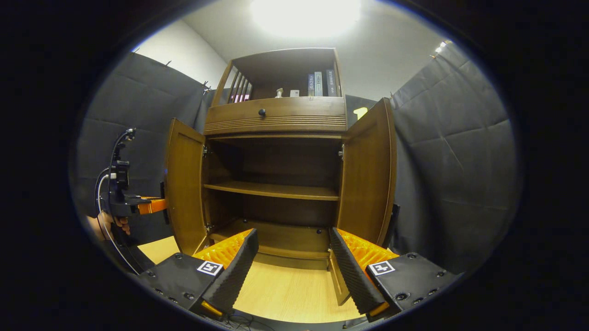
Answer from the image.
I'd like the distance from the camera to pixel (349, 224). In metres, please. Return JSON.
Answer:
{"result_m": 0.321}
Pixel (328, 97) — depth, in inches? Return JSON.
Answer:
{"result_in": 17.8}
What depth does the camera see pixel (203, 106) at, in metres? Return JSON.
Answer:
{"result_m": 1.038}
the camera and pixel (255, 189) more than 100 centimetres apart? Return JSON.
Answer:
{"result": false}
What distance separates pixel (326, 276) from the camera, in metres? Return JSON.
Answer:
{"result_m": 0.409}
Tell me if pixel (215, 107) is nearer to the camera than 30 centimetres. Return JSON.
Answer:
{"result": false}
